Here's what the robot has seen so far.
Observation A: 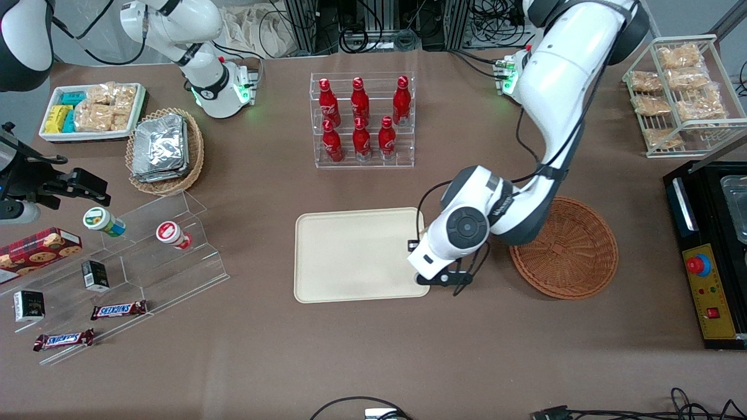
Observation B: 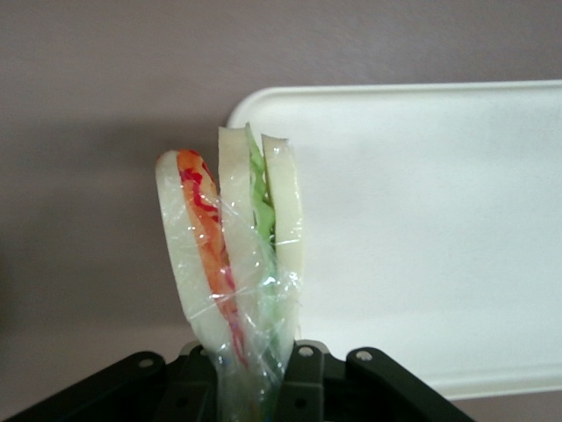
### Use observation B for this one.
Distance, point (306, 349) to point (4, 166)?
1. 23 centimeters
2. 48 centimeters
1

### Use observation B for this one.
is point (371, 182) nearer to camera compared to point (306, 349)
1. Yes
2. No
2

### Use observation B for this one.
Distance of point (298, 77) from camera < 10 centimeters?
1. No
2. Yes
1

